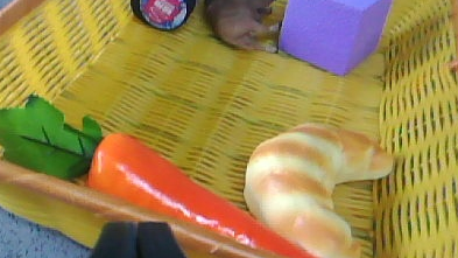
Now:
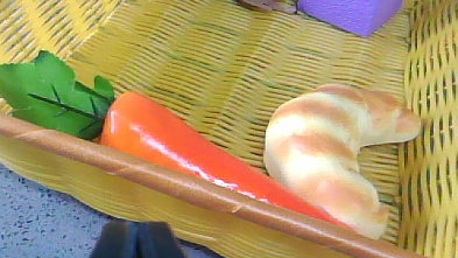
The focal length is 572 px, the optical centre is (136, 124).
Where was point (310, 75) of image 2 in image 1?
[289, 112]
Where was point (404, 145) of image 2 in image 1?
[378, 181]
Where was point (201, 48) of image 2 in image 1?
[185, 86]
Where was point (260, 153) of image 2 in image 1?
[241, 189]
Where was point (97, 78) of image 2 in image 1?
[85, 119]
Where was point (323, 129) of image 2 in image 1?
[299, 168]
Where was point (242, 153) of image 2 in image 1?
[224, 189]
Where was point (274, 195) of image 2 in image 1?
[252, 232]
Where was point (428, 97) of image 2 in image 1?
[400, 135]
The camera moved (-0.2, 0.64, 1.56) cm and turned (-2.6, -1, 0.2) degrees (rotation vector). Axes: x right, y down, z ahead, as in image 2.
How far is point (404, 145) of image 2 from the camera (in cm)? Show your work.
Match in image 1: (378, 181)
Lens distortion: small
Corrected for the turn = (378, 181) rotated by (2.6, 1, -0.2) degrees = (389, 154)
Shift in x = 389 - 404 = -15 px
Pixels from centre = 389 - 136 = 253 px
Depth = (focal length * move right - pixels from centre * move ahead) / shift = (572 * (-0.2) - 253 * 1.56) / (-15) = (-114.4 - 394.68) / (-15) = -509.08 / (-15) = 33.9 cm
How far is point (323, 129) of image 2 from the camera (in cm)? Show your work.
Match in image 1: (299, 168)
Lens distortion: small
Corrected for the turn = (299, 168) rotated by (2.6, 1, -0.2) degrees = (310, 142)
Shift in x = 310 - 323 = -13 px
Pixels from centre = 310 - 136 = 174 px
Depth = (focal length * move right - pixels from centre * move ahead) / shift = (572 * (-0.2) - 174 * 1.56) / (-13) = (-114.4 - 271.44) / (-13) = -385.84 / (-13) = 29.7 cm
